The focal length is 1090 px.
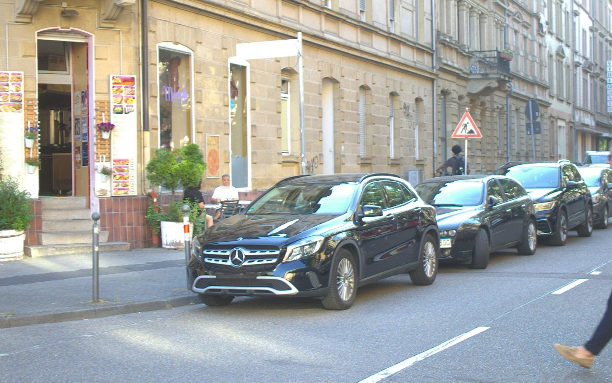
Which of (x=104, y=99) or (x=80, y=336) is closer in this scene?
(x=80, y=336)

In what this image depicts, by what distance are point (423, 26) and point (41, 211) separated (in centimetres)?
2064

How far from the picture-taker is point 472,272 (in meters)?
16.5

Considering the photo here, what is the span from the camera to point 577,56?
68765mm

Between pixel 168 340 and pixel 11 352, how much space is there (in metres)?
1.44

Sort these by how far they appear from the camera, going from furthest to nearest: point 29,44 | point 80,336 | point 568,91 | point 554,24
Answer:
point 568,91
point 554,24
point 29,44
point 80,336

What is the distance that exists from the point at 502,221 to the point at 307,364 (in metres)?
8.76

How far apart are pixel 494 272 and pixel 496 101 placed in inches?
1224

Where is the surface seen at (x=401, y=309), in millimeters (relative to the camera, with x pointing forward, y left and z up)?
(12213, -1094, -1353)

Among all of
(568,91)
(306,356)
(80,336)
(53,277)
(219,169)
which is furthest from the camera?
(568,91)

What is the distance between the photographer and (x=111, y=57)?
19.1 m

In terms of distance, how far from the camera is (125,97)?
19124mm

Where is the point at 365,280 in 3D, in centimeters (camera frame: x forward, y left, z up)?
(1234, -69, -104)

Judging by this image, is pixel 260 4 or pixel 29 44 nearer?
pixel 29 44

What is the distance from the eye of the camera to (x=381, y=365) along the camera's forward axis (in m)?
8.61

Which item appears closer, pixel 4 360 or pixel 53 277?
pixel 4 360

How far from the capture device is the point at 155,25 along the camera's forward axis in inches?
771

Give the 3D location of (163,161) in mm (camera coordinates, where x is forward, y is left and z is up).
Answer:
(19086, 2455, 456)

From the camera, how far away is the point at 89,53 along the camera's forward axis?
19.6 metres

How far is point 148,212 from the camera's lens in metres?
19.3

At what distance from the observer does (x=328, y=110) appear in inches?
1097

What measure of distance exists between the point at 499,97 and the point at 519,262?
29675mm

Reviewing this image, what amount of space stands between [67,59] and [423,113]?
1546 centimetres
